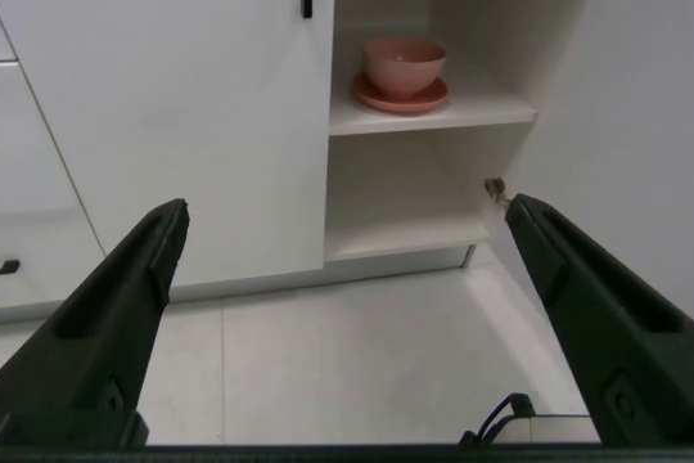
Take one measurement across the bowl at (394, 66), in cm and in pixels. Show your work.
True size ≈ 12.2 cm
Opposite edges: (364, 66), (441, 66)
Size in pixels = 441 − 364 = 77 px
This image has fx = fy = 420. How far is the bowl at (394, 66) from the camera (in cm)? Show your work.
Distance = focal length × true size ÷ size in pixels = 420 × 12.2 ÷ 77 = 66.5 cm
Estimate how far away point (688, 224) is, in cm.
50.5
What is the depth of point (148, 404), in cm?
70.3
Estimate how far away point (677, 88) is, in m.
0.489
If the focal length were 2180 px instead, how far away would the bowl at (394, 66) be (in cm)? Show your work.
Distance = focal length × true size ÷ size in pixels = 2180 × 12.2 ÷ 77 = 345.4 cm
